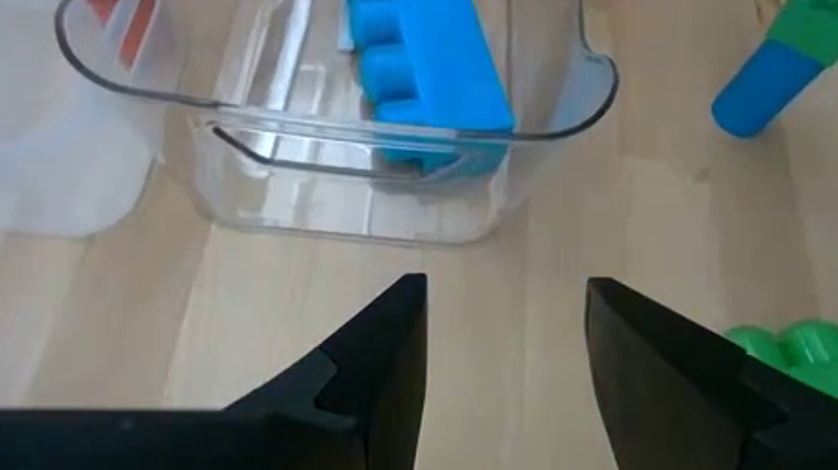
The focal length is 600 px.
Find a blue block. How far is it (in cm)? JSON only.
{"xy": [781, 71], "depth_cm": 28.3}
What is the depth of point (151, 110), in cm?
17.2
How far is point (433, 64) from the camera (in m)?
0.27
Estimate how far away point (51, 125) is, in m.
0.28
